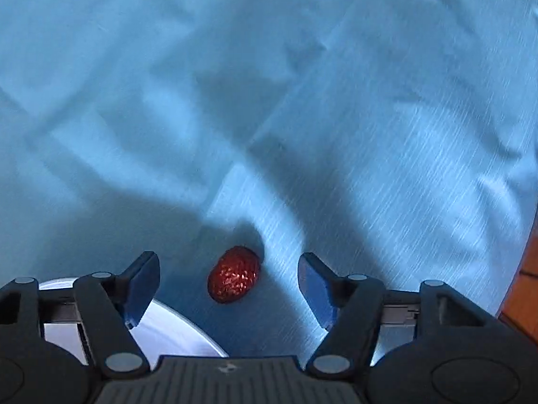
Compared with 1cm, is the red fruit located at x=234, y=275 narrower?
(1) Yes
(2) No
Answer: (2) No
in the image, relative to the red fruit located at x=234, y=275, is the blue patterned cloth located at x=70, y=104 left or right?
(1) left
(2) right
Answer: (1) left
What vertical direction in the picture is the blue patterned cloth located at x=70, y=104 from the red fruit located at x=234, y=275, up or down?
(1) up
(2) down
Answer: (1) up
